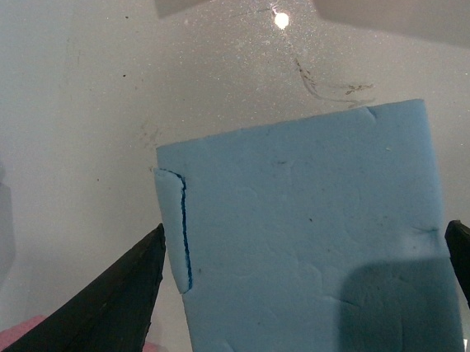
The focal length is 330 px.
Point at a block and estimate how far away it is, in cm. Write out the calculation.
Position in the image: (307, 246)
Opposite edges: (171, 266), (442, 224)
Size in the image = sqrt((442 - 171)^2 + (266 - 224)^2) = 274 px
True size ≈ 6.3 cm
Distance from the camera = focal length * true size / size in the image = 330 * 6.3 / 274 = 7.6 cm
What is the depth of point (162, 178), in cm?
7.9
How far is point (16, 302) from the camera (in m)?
0.168
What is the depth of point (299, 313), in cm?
7.5
